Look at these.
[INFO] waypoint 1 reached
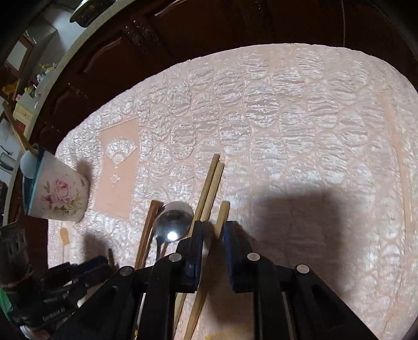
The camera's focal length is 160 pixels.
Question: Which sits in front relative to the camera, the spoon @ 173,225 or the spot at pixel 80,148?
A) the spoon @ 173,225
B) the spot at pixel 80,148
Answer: A

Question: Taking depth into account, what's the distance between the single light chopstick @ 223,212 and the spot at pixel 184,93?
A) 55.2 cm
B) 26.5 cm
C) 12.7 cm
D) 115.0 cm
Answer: C

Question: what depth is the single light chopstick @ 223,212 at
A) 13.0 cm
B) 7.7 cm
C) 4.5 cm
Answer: A

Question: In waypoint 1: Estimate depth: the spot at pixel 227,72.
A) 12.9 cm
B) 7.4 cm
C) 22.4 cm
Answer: A

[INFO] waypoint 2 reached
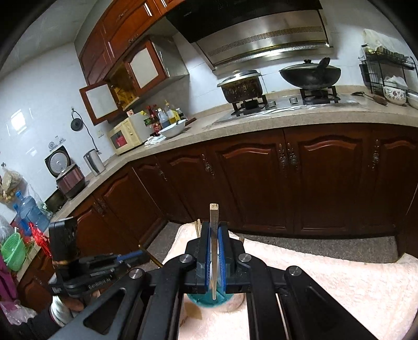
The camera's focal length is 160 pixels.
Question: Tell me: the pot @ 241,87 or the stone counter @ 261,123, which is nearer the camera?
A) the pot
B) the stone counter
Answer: B

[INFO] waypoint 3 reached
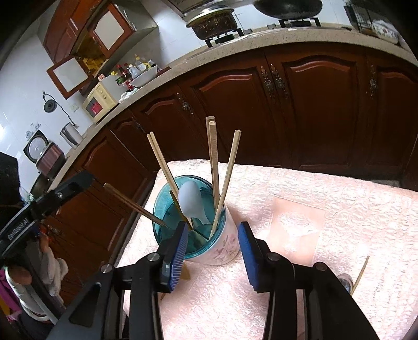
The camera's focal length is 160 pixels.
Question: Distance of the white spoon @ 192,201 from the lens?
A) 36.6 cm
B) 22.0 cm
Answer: B

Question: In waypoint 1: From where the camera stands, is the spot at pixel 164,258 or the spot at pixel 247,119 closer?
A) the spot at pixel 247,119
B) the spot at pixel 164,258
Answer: B

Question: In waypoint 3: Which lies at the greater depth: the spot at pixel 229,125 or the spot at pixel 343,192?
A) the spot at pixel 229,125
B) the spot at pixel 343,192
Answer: A

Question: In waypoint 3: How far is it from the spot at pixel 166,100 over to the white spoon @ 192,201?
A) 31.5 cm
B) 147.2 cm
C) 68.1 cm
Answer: C

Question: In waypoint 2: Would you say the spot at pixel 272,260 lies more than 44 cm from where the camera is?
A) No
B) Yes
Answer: A

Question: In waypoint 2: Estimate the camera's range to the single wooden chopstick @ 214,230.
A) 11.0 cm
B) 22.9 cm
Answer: A

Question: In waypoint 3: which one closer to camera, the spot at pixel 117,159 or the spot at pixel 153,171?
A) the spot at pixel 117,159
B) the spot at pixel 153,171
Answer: A

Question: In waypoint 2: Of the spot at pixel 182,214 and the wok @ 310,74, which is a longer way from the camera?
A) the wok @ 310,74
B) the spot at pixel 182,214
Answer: B

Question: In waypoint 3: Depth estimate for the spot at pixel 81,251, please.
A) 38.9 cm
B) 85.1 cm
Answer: B

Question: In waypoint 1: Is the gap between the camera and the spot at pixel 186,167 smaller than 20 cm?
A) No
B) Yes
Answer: B

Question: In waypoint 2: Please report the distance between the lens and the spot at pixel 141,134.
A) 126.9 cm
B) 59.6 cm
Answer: A

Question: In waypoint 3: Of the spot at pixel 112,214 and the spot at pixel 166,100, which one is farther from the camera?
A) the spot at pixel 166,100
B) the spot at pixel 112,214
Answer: B

